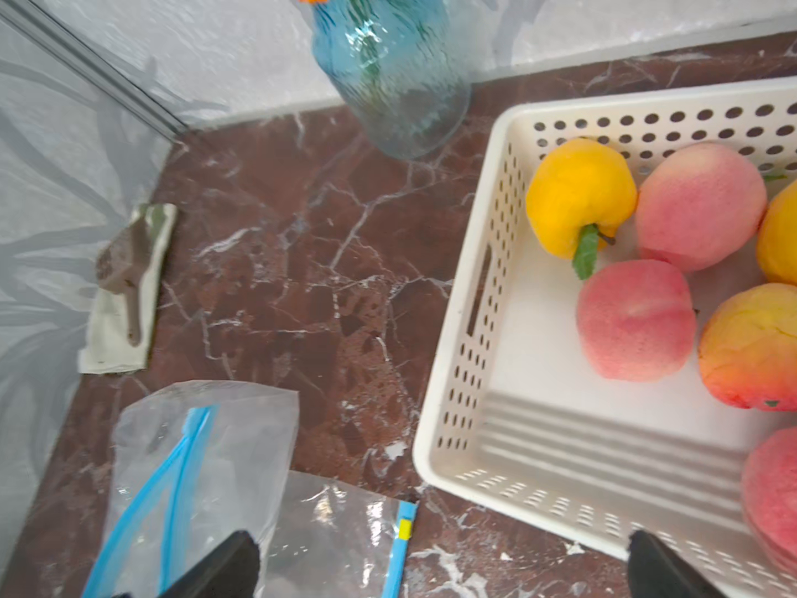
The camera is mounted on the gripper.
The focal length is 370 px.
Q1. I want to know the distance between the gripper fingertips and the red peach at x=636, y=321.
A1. 183 mm

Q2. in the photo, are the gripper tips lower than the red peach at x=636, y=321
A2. yes

